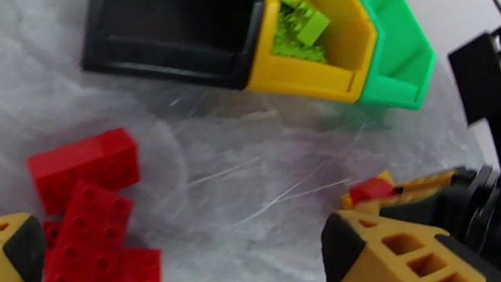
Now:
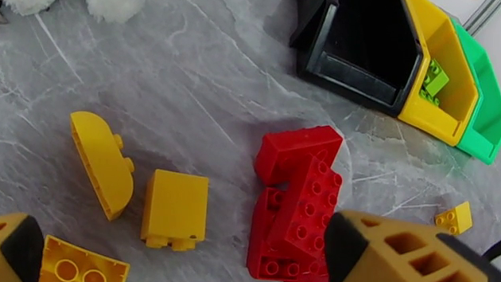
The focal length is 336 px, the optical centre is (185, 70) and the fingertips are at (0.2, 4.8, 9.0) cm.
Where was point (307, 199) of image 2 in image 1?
[66, 241]
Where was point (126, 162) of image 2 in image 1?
out of view
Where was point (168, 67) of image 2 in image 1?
out of view
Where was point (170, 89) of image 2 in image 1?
out of view
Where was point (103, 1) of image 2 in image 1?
out of view
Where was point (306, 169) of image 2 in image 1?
[70, 198]
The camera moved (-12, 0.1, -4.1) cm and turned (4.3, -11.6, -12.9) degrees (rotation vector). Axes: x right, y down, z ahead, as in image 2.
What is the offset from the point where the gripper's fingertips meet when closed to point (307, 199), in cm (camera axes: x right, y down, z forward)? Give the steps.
Match in image 1: (66, 241)
Lens distortion: too large to triangulate
Depth by eye ~ 18.4 cm
Right of the camera ~ 7.5 cm
Down from the camera ~ 7.9 cm
Offset = (right, down, depth) - fingertips = (7.5, 7.9, 18.4) - (0.2, 4.8, 9.0) = (7.3, 3.1, 9.4) cm
Is that point where the fingertips would close? no
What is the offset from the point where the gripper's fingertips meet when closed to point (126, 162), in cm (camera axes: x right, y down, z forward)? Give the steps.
Match in image 1: out of view, so can't triangulate
Depth by eye ~ 18.4 cm
Right of the camera ~ -3.4 cm
Down from the camera ~ 5.2 cm
Offset = (right, down, depth) - fingertips = (-3.4, 5.2, 18.4) - (0.2, 4.8, 9.0) = (-3.6, 0.4, 9.4) cm
Is that point where the fingertips would close? no
